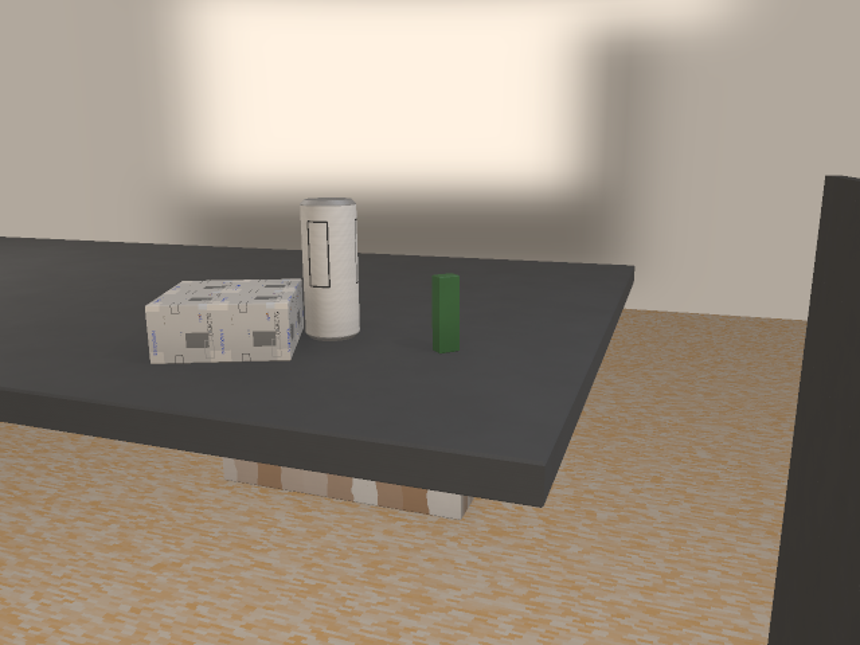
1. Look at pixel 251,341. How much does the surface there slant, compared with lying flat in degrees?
90°.
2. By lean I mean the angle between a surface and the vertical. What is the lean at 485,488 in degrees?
0°.
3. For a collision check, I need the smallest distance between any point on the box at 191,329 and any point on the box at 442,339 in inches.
5.0 inches.
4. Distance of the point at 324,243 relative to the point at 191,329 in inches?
5.6 inches.
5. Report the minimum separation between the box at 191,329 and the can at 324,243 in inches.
0.2 inches.
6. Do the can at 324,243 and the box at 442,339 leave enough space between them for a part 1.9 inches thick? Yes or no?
Yes.
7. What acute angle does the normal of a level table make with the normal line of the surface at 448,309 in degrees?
90°.
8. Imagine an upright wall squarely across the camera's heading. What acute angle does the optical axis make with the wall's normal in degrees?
14°.
